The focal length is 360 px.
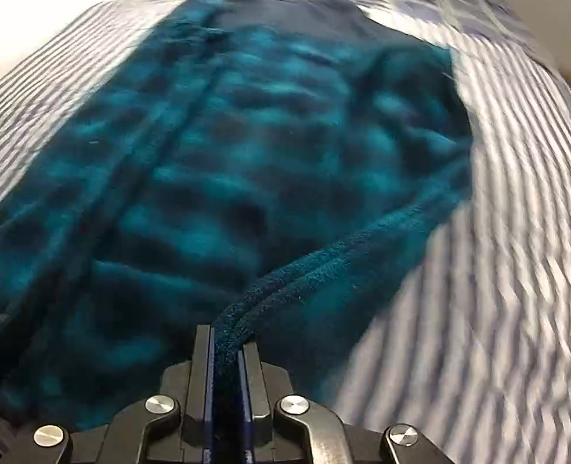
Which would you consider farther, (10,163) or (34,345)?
(10,163)

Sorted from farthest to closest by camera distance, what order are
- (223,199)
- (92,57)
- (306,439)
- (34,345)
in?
(92,57) → (223,199) → (34,345) → (306,439)

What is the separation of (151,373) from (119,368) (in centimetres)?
2.0

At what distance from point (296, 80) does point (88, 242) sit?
26.3cm

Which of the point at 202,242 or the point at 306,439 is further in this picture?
the point at 202,242

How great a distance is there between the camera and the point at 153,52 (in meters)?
0.362

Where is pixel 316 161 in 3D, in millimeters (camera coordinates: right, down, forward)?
(26, -57, 289)

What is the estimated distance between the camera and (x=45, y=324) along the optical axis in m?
0.192

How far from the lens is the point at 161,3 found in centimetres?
54.7

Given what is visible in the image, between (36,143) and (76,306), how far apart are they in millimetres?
241

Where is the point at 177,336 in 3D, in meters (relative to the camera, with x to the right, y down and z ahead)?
(-0.064, 0.064, 0.203)

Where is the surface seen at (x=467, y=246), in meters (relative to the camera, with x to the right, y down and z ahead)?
(0.152, 0.011, 0.267)

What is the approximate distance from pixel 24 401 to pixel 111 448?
0.568 ft

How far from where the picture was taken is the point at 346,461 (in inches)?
2.48

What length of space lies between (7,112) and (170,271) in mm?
381

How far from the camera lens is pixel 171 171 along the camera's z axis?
0.276 metres

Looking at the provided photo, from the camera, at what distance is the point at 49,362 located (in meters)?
0.179

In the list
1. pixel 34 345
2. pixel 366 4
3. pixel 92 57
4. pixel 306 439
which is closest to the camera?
pixel 306 439

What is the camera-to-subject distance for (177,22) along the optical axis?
0.393 meters

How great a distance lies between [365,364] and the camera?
20.8cm

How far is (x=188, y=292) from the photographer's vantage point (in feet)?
0.711

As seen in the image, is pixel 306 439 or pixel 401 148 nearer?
pixel 306 439

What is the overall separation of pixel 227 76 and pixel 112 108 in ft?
0.408
